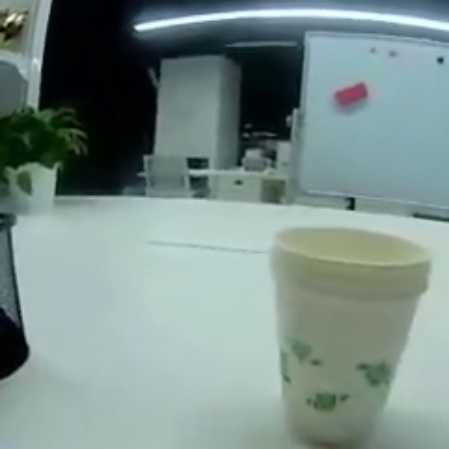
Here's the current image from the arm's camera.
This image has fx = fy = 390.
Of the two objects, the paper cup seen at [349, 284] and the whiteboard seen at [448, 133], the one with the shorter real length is the paper cup.
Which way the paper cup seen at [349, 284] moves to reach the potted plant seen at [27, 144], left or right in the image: left.
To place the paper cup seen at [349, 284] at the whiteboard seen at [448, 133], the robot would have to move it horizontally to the right in the image.
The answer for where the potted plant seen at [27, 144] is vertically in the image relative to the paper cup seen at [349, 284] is up.
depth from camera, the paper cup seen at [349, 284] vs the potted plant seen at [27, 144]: closer
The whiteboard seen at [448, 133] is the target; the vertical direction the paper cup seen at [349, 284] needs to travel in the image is up.
